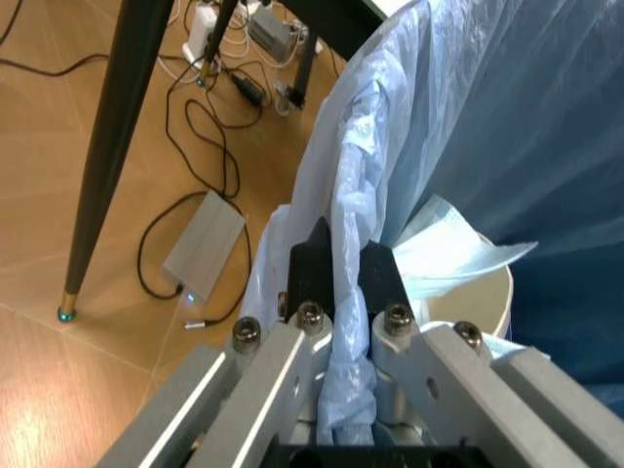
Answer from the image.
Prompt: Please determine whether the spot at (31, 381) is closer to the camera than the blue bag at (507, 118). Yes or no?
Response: No

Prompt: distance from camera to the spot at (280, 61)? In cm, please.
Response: Approx. 149.6cm

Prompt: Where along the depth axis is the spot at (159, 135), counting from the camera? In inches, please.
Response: Approx. 39.6in

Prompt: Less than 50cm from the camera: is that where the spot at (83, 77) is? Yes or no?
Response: No

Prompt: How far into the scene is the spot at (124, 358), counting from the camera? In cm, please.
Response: Approx. 72.2cm

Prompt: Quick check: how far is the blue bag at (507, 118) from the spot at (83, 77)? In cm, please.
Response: Approx. 115.1cm

